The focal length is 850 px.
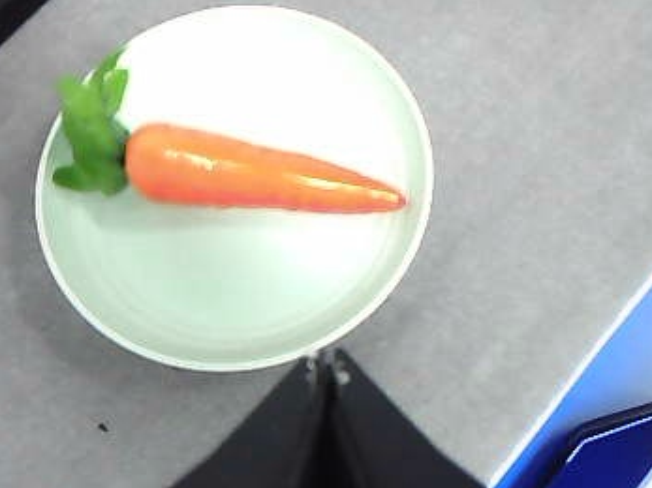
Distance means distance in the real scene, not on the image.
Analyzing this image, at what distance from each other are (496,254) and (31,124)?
265mm

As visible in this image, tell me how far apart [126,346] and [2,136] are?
154 millimetres

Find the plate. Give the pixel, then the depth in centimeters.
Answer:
(254, 299), 42.6 centimeters

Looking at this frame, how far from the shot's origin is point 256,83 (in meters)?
0.46

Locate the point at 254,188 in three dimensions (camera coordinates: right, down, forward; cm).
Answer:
(-3.6, -2.8, 42.8)

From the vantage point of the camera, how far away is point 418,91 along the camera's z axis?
46.7 cm

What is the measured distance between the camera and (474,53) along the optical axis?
473mm

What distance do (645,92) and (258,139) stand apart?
210 mm

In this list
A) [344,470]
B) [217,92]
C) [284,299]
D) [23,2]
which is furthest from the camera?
[23,2]

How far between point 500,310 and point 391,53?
0.16m

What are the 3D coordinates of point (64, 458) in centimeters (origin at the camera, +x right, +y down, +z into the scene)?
(-12.4, 10.2, 41.3)

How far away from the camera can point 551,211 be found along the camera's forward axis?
17.27 inches

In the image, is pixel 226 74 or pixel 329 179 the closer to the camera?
pixel 329 179

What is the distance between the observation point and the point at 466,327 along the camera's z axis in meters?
0.42

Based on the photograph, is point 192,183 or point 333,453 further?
point 192,183

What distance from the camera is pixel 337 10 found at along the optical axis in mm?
488

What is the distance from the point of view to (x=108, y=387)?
423 mm

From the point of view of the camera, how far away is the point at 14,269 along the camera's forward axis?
0.45 metres
